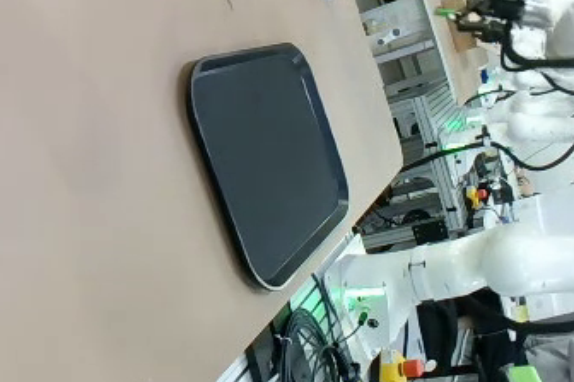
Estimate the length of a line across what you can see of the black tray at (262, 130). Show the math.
True span ≈ 26.4 cm
Edge pixels: (236, 53), (305, 258)
Span in the image = √((305 − 236)² + (258 − 53)²) = 216 px
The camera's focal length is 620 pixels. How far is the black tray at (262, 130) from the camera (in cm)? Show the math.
Depth = focal length × true span ÷ span in the image = 620 × 26.4 ÷ 216 = 75.8 cm
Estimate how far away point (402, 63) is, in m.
3.189
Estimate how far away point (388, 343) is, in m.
1.226
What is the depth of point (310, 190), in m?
0.820
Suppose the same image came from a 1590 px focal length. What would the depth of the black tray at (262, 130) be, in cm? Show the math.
Depth = focal length × true span ÷ span in the image = 1590 × 26.4 ÷ 216 = 194.3 cm
